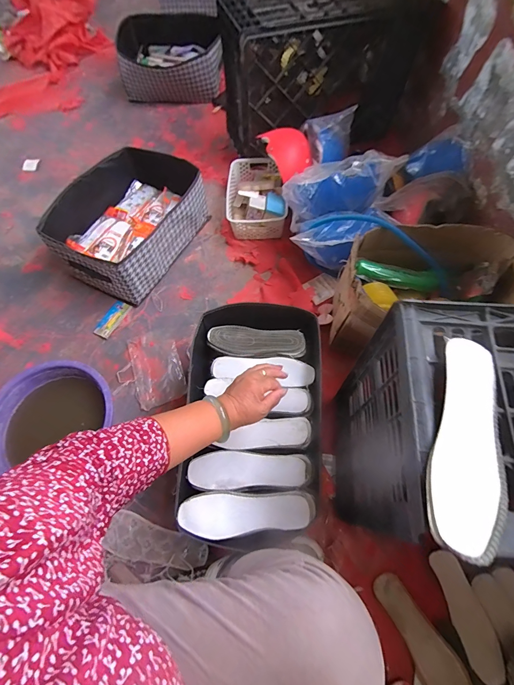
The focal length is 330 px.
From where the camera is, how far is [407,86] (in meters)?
1.181

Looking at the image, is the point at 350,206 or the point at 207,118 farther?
the point at 207,118

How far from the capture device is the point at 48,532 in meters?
0.233

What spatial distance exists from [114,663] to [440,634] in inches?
27.43

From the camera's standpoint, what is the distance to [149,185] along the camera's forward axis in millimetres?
1128

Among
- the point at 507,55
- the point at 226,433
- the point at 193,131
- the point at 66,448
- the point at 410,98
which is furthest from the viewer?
the point at 193,131

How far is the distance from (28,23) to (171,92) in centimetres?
87.8

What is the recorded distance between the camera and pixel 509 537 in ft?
1.022

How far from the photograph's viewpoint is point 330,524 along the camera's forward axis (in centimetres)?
71.9

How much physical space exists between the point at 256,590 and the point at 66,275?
3.443 ft

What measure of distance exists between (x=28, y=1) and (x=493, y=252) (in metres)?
2.406

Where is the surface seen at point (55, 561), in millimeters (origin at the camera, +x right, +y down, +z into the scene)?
(-151, 165, 244)

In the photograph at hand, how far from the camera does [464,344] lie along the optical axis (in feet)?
1.247

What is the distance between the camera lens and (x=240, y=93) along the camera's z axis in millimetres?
1018

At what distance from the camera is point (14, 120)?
4.805 feet

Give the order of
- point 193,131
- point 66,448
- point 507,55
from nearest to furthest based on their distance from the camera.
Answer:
point 66,448, point 507,55, point 193,131

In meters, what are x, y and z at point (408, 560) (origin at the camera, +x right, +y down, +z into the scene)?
(0.314, 0.451, 0.673)

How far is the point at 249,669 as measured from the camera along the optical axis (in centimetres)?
27.4

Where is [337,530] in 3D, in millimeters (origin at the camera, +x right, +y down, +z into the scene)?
(175, 412, 712)

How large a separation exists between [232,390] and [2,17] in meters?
2.284

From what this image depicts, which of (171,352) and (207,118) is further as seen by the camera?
(207,118)

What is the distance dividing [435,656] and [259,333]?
0.699 metres

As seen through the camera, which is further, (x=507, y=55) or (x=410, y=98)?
(x=410, y=98)
